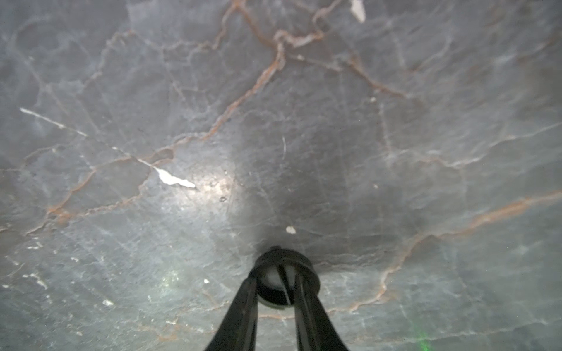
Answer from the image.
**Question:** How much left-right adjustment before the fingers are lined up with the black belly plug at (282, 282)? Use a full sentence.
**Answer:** The lateral move that lines the hand up with the black belly plug at (282, 282) is 3mm right.

